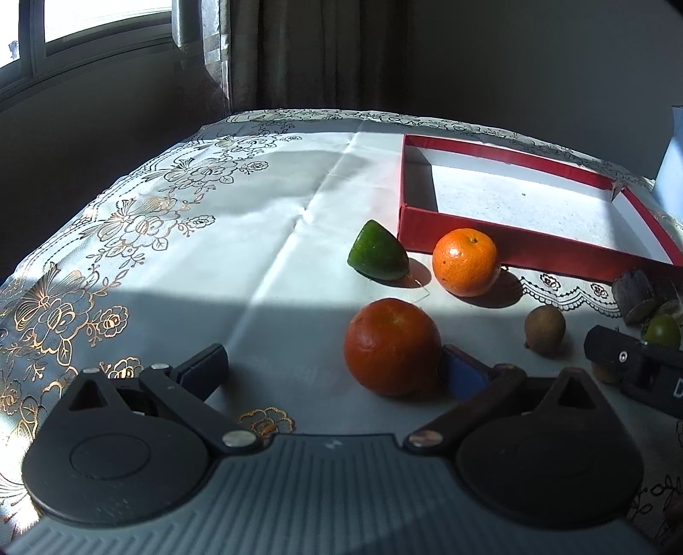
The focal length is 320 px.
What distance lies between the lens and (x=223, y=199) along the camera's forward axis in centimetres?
28.5

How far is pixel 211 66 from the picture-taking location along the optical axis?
0.56 metres

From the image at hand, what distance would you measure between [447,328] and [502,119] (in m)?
1.24

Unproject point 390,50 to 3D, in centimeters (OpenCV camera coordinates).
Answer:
(22.2, -85.1, 100.1)

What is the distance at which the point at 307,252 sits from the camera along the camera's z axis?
0.724 feet

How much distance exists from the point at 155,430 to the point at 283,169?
311mm

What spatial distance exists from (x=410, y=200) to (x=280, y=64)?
1.832 feet

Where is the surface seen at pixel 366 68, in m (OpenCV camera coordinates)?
(0.117, -0.719, 0.963)

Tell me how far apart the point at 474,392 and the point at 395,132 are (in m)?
0.44

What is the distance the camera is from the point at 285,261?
0.698ft

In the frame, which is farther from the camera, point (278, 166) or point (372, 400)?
point (278, 166)

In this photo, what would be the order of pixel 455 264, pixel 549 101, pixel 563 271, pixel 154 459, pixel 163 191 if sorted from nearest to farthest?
pixel 154 459 < pixel 455 264 < pixel 563 271 < pixel 163 191 < pixel 549 101

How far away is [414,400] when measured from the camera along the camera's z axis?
0.439 ft

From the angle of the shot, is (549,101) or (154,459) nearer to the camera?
(154,459)

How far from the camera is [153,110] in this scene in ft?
2.00

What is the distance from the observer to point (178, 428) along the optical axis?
6.2cm

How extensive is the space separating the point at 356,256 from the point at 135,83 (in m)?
0.74

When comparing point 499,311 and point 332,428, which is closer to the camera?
point 332,428

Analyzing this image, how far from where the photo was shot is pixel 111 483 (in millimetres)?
39

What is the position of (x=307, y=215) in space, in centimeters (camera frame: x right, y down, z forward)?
(-2.1, -4.5, 25.9)

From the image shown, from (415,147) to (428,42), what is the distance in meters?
1.04

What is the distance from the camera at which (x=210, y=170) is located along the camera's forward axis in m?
0.34

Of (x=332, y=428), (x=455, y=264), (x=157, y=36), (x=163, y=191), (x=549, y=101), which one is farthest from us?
(x=549, y=101)
